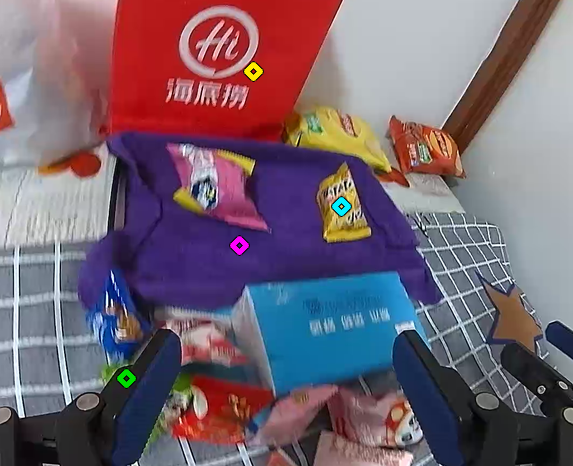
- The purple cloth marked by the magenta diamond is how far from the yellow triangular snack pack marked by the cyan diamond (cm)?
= 12.4
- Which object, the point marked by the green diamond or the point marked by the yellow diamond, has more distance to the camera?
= point marked by the yellow diamond
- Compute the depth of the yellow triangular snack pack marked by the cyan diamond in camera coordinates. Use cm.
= 37.3
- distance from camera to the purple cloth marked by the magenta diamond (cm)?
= 33.5
